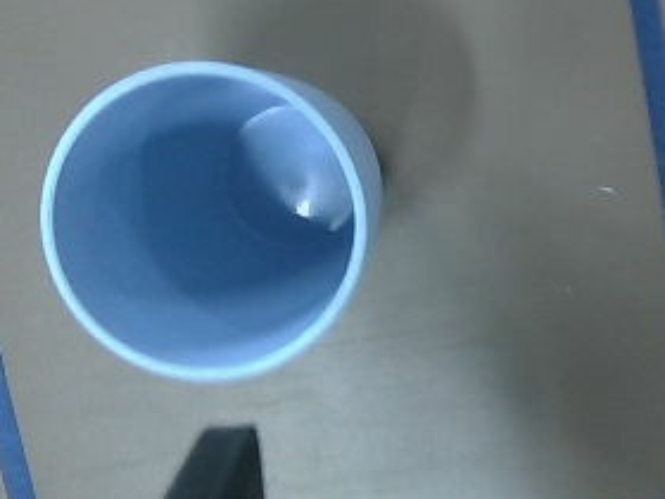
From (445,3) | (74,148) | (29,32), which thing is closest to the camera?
(74,148)

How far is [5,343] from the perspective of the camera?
1.323 feet

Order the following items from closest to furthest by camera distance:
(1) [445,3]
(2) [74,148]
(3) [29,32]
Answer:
(2) [74,148] → (1) [445,3] → (3) [29,32]

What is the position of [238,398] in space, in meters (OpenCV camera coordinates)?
(-0.031, 0.050, 0.394)

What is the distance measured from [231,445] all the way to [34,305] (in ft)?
0.887

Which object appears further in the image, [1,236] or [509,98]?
[1,236]

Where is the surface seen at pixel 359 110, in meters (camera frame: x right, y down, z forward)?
(0.009, -0.046, 0.366)

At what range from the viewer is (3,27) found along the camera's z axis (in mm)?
381

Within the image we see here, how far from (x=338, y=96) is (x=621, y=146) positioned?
0.309 feet

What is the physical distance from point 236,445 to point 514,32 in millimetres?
240

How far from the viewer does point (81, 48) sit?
37.8 cm

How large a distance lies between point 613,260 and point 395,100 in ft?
0.294

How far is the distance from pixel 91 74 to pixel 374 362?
133mm

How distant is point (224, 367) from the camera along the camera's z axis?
28.5cm

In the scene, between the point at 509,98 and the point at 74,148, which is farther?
the point at 509,98

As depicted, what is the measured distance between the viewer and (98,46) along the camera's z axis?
377mm

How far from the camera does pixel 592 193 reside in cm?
35.8

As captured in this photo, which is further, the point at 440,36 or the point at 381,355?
the point at 381,355

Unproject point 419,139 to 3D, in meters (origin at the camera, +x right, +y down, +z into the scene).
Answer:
(0.028, -0.036, 0.365)

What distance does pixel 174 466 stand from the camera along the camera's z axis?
0.403 m

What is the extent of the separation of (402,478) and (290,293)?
8.8 cm

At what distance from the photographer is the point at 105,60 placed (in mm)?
377

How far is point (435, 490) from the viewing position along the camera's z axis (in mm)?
388
